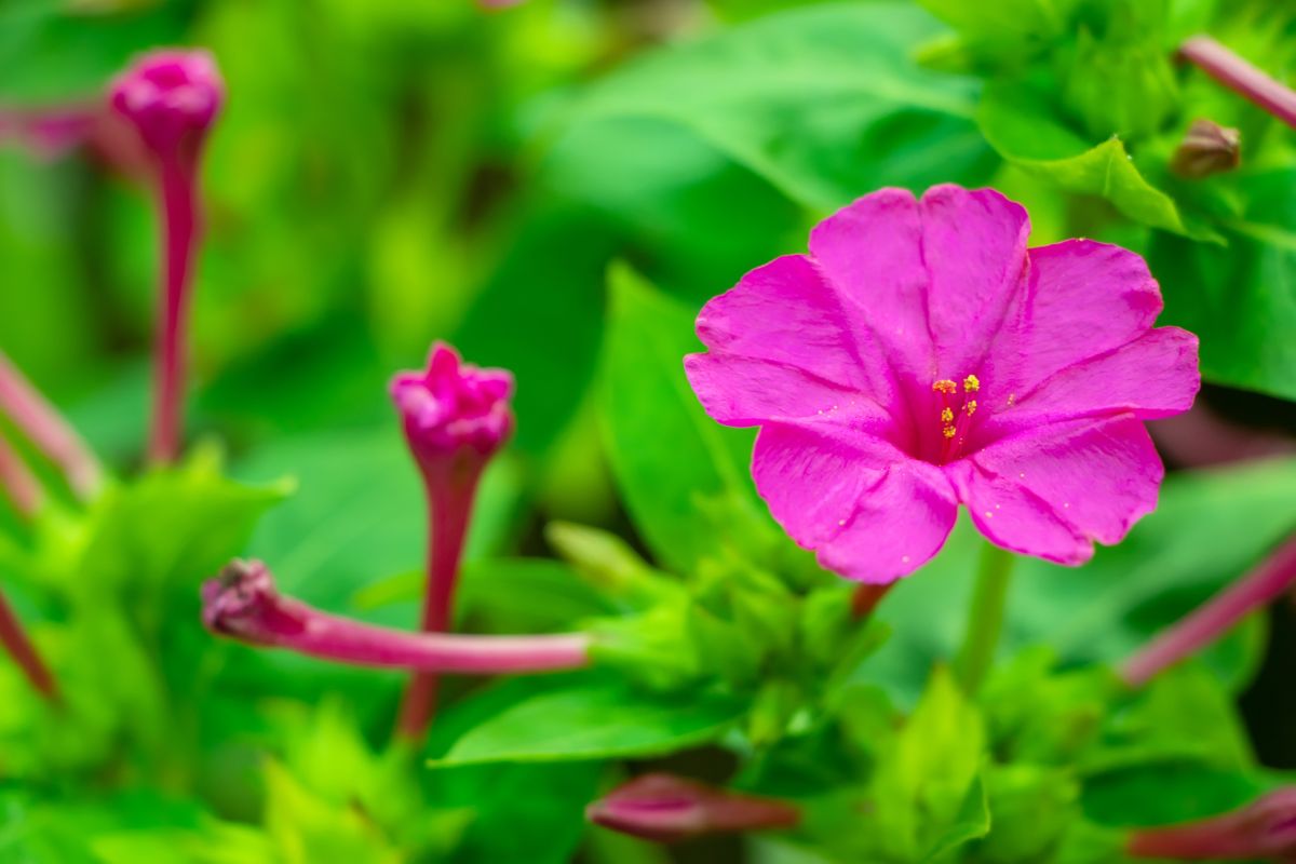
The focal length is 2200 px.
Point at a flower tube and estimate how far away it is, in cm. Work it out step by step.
Pixel: (368, 644)
Edge pixels: (202, 605), (585, 664)
Span in the image = √((585 - 202)² + (664 - 605)²) = 388 px
Actual span ≈ 2.5 cm
Depth = focal length × actual span / span in the image = 2200 × 2.5 / 388 = 14.2 cm
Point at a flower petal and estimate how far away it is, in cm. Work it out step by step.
Pixel: (927, 273)
Edge pixels: (810, 240), (1012, 297)
Span in the image = √((1012 - 810)² + (297 - 240)²) = 210 px
Actual span ≈ 1.2 cm
Depth = focal length × actual span / span in the image = 2200 × 1.2 / 210 = 12.6 cm
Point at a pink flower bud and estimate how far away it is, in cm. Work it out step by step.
Pixel: (686, 810)
Edge pixels: (588, 807), (799, 815)
Span in the image = √((799 - 588)² + (815 - 807)²) = 211 px
Actual span ≈ 1.3 cm
Depth = focal length × actual span / span in the image = 2200 × 1.3 / 211 = 13.6 cm
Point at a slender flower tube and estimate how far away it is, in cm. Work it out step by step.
Pixel: (173, 156)
Edge pixels: (173, 51), (173, 459)
Span in the image = 459 - 51 = 408 px
Actual span ≈ 2.9 cm
Depth = focal length × actual span / span in the image = 2200 × 2.9 / 408 = 15.6 cm
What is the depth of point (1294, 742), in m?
0.198
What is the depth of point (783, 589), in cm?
14.0
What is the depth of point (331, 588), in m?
0.171
